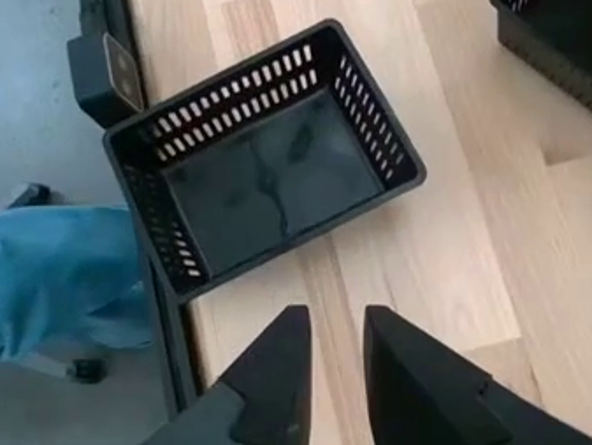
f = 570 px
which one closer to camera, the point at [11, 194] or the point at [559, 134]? point at [559, 134]
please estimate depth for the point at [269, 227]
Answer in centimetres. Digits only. 37.0
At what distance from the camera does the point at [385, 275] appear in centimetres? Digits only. 35.9
